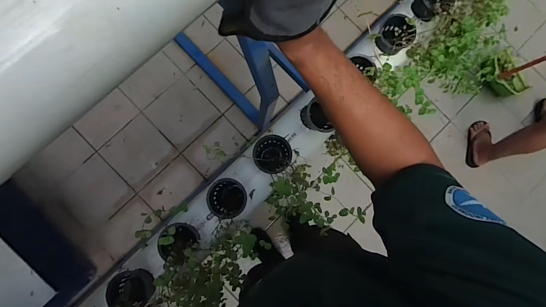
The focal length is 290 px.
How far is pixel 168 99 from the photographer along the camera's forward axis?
4.835 feet

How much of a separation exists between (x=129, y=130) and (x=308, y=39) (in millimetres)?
1381

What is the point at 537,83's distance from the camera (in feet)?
5.101

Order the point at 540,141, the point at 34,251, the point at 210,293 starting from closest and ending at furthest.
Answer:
the point at 210,293 → the point at 34,251 → the point at 540,141

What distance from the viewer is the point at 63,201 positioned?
133.6cm

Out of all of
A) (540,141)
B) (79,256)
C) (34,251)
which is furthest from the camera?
(79,256)

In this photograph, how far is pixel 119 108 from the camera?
1420mm

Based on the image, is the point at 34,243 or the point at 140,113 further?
the point at 140,113

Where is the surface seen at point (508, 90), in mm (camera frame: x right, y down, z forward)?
(1262, -335, 1542)

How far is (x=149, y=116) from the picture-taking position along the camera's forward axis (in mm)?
1474

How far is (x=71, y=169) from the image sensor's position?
1.349 m

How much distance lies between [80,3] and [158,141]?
138.1 cm

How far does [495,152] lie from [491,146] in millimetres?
33

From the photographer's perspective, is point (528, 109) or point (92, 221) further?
point (528, 109)

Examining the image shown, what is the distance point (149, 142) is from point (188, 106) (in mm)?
270

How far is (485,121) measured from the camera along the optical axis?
61.92 inches

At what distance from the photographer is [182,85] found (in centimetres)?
147.6

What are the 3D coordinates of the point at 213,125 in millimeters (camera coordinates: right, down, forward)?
(-309, -145, 1507)

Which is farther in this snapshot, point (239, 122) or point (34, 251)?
point (239, 122)

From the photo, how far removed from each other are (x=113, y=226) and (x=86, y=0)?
1.505 meters

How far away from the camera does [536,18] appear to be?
1.595 metres

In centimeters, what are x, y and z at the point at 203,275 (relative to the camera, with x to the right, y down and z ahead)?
(-14.2, 24.8, 58.6)

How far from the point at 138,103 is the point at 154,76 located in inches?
6.20
